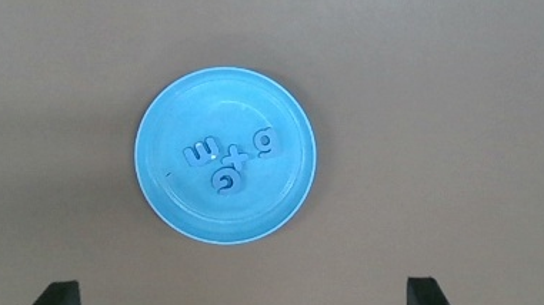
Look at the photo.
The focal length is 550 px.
Measure the width of the blue plate from the image. Answer in mm.
approx. 197 mm
Let me know the depth of the blue plate. Answer in mm.
approx. 624 mm
